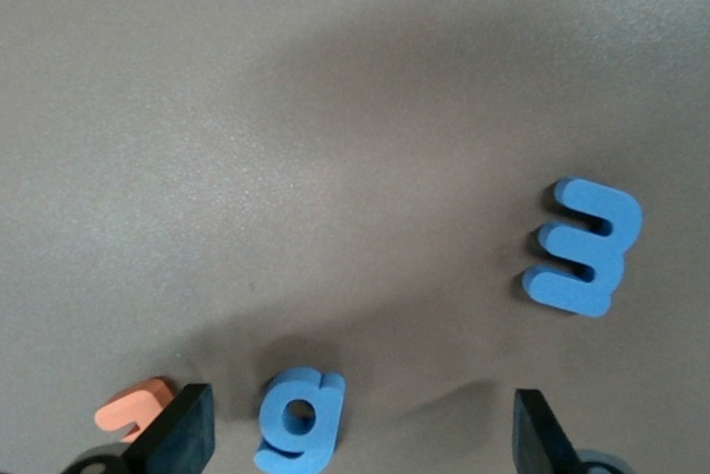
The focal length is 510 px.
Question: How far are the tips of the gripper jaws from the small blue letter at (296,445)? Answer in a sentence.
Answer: The Euclidean distance from the gripper fingertips to the small blue letter at (296,445) is 2.4 cm.

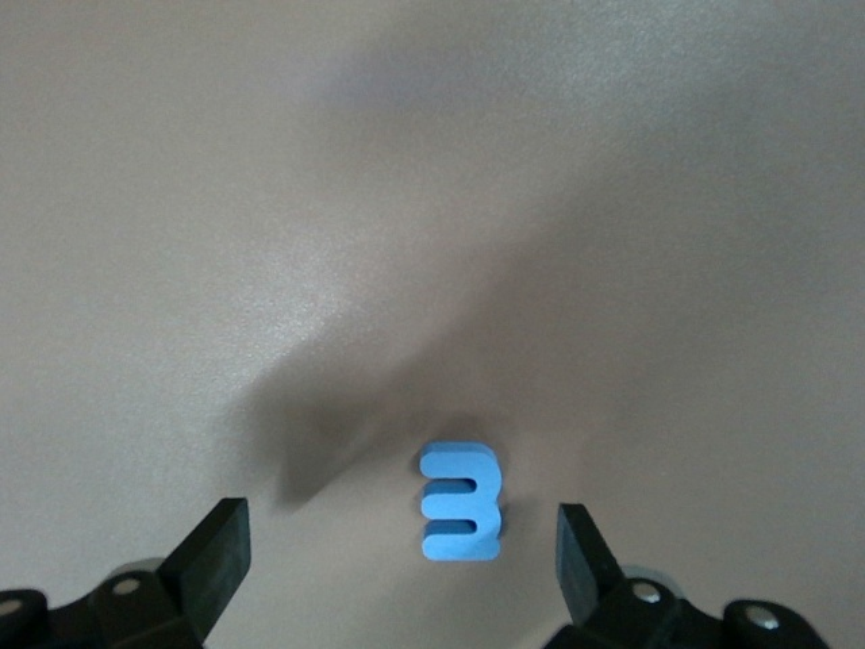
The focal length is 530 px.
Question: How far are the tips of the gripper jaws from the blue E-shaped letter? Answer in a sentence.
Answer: The Euclidean distance from the gripper fingertips to the blue E-shaped letter is 2.2 cm.

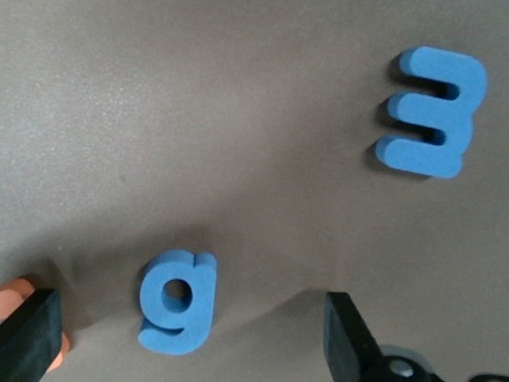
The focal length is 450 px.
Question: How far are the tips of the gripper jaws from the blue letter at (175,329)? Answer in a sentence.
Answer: The Euclidean distance from the gripper fingertips to the blue letter at (175,329) is 1.8 cm.

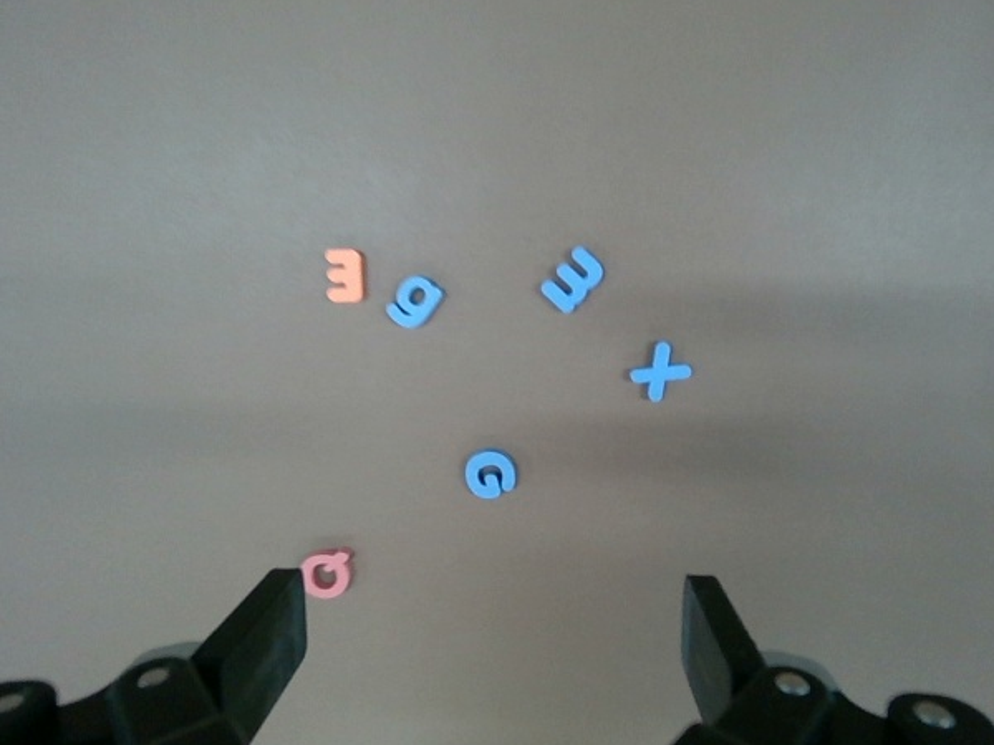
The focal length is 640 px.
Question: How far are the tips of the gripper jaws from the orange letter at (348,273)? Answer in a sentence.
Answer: The Euclidean distance from the gripper fingertips to the orange letter at (348,273) is 27.8 cm.

